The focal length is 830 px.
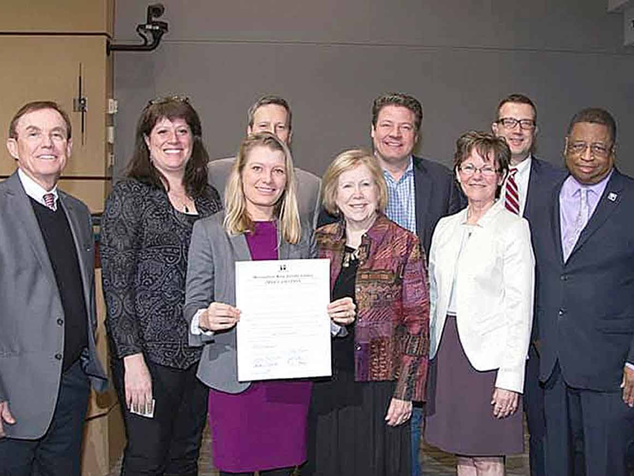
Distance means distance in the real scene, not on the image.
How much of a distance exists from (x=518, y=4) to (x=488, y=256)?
4831 mm

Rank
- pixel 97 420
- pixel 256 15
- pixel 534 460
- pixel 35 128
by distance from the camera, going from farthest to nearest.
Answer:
pixel 256 15, pixel 97 420, pixel 534 460, pixel 35 128

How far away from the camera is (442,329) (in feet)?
9.45

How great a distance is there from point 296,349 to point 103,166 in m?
4.35

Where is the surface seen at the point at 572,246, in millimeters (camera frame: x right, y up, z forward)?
(917, -30, 2972)

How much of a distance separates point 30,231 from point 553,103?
18.2ft

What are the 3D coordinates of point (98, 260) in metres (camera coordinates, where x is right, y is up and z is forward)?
(-1.04, -0.11, 3.93)

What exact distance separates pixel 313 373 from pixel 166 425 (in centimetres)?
52

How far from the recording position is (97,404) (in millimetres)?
4093

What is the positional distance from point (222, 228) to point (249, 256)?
12 cm

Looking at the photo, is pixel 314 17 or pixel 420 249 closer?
pixel 420 249

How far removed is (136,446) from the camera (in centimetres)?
264

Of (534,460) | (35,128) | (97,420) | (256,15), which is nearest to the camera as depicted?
(35,128)

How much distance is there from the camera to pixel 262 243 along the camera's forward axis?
8.66ft

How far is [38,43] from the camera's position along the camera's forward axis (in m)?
6.40

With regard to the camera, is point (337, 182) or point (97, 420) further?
point (97, 420)

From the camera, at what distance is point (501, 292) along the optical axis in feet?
9.22

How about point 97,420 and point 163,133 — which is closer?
point 163,133

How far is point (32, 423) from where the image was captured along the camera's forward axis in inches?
97.5

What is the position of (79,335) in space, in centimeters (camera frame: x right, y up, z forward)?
(-75, -30, 260)

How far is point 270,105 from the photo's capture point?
11.2 ft

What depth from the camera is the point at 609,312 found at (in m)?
2.92

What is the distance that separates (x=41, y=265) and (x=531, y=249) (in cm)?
161
